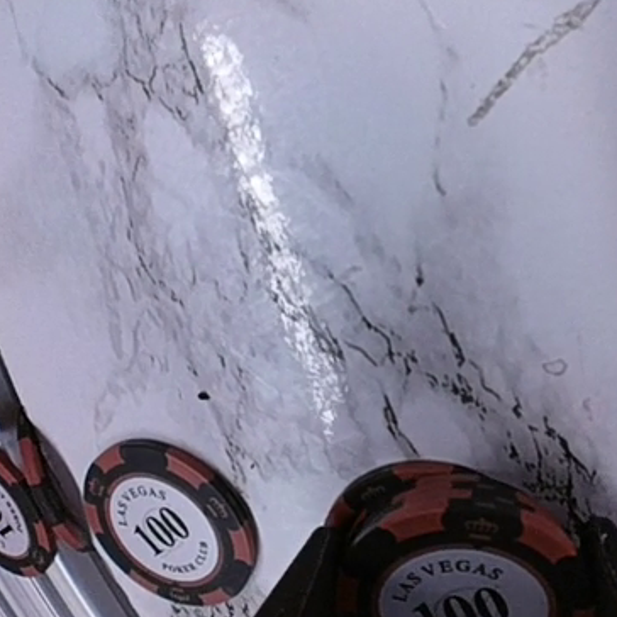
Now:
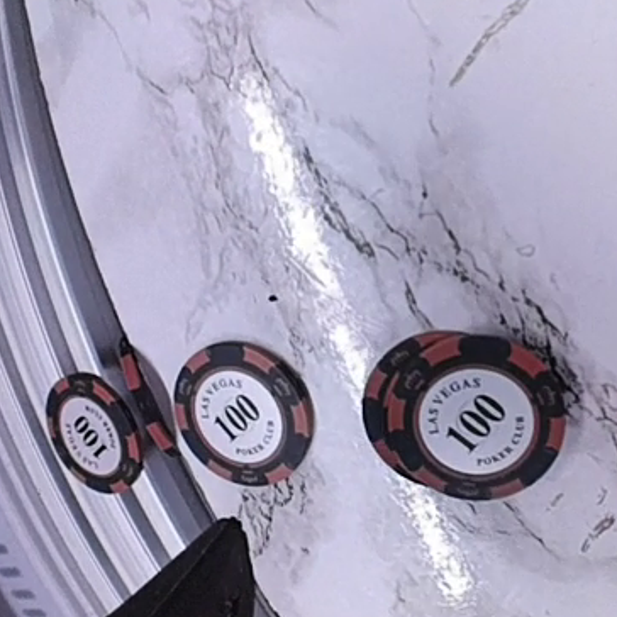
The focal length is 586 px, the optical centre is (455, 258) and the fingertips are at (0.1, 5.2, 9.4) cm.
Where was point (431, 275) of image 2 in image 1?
[420, 390]
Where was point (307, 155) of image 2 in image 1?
[253, 206]
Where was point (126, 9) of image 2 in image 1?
out of view
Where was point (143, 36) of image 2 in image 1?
[44, 13]
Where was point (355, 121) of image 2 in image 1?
[324, 163]
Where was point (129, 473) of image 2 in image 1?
[40, 561]
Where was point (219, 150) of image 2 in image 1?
[133, 185]
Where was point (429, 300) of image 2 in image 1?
[416, 422]
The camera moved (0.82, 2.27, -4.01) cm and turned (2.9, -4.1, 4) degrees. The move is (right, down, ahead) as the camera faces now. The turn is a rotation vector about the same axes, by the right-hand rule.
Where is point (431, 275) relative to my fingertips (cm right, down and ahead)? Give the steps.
In image 1: (420, 390)
Lens distortion: small
Without the rotation = (420, 390) rotated by (-2.9, 4.1, -4) degrees = (472, 422)
Shift in y = 422 − 275 = 147 px
Pixels from centre = 422 − 258 = 164 px
Depth = (focal length × move down − pixels from centre × move ahead) / shift = (586 × 2.27 − 164 × (-4.01)) / 147 = (1330.22 − (-657.64)) / 147 = 1987.86 / 147 = 13.5 cm
Right of the camera = (x − centre x) × depth / focal length = (431 − 455) × 13.5 / 586 = -0.6 cm
Down from the camera = (y − centre y) × depth / focal length = (275 − 258) × 13.5 / 586 = 0.4 cm
Offset = (right, down, depth) − fingertips = (-0.6, 0.4, 13.5) − (0.1, 5.2, 9.4) = (-0.7, -4.8, 4.1) cm
Is that point where the fingertips would close? no
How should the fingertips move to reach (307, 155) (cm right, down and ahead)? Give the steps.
In image 1: (253, 206)
Lens distortion: small
Without the rotation = (253, 206) rotated by (-2.9, 4.1, -4) degrees = (297, 249)
Shift in y = 249 − 155 = 94 px
Pixels from centre = 249 − 258 = -9 px
Depth = (focal length × move down − pixels from centre × move ahead) / shift = (586 × 2.27 − (-9) × (-4.01)) / 94 = (1330.22 − 36.09) / 94 = 1294.13 / 94 = 13.8 cm
Right of the camera ≈ -3.6 cm
Down from the camera ≈ -2.5 cm
Offset = (right, down, depth) − fingertips = (-3.6, -2.5, 13.8) − (0.1, 5.2, 9.4) = (-3.7, -7.7, 4.4) cm
Is that point where the fingertips would close? no
